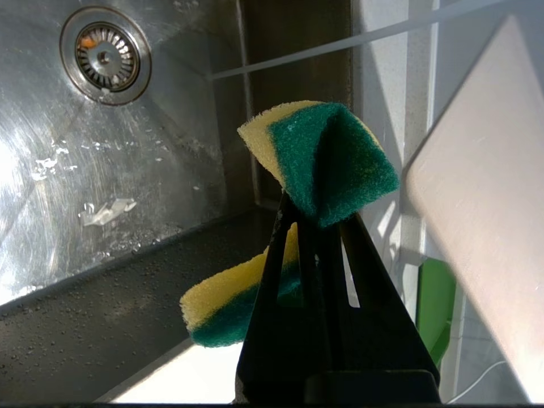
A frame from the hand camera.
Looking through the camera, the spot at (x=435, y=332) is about one hundred two centimetres away.
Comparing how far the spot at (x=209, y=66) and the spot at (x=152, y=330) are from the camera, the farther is the spot at (x=209, y=66).
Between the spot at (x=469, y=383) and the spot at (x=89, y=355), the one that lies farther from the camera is the spot at (x=469, y=383).
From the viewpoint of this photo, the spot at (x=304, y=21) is fifty-five centimetres away.
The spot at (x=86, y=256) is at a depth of forty-nine centimetres.
